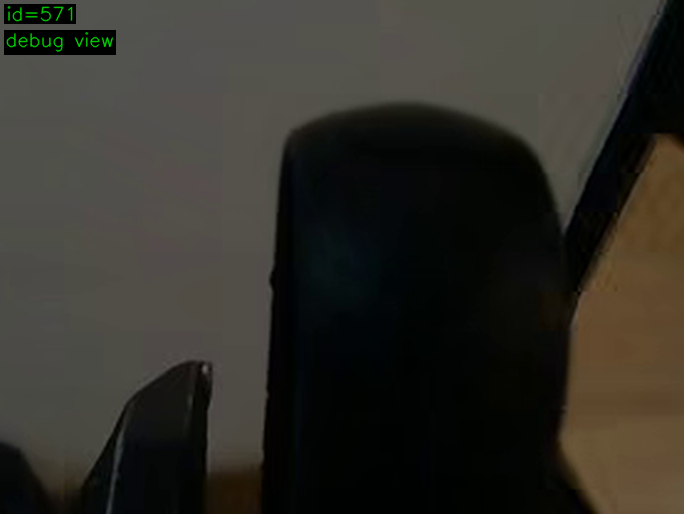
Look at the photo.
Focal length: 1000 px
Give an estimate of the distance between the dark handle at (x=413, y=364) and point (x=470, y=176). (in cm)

1.3

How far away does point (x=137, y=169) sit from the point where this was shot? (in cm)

46.0

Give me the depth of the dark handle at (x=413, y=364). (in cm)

6.5

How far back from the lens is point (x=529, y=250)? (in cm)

6.8

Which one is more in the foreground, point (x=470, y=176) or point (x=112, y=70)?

point (x=470, y=176)

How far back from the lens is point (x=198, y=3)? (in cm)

40.9

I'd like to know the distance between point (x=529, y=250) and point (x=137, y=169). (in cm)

41.0

